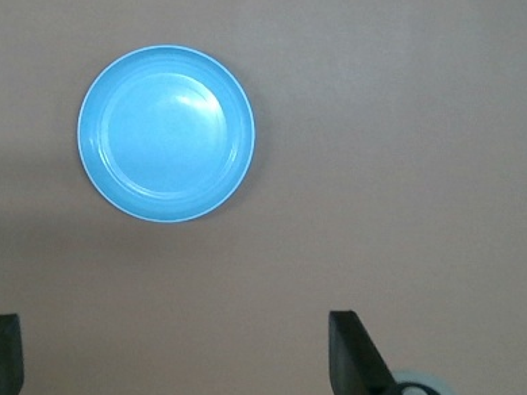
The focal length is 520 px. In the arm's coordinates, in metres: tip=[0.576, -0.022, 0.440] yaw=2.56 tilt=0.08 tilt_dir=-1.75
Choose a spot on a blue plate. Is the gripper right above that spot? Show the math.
Blue plate: at (165, 134)
Spot straight below the gripper: (210, 165)
Offset right in the picture: about -0.051 m
Offset up in the picture: about 0.036 m
Picture right, in the arm's axes = (cos(yaw), sin(yaw)) = (cos(2.56), sin(2.56)) = (-0.836, 0.549)
Picture up, in the arm's axes = (-sin(yaw), cos(yaw)) = (-0.549, -0.836)
Move = offset right * picture right + offset up * picture up = -0.051 * (-0.836, 0.549) + 0.036 * (-0.549, -0.836) = (0.023, -0.058) m
Target = tip + move = (0.576, -0.022) + (0.023, -0.058) = (0.599, -0.080) m
Distance to move = sqrt(0.023^2 + (-0.058)^2) = 0.062 m
Lined up (within 0.02 m)? 0.062 >= 0.02, so no
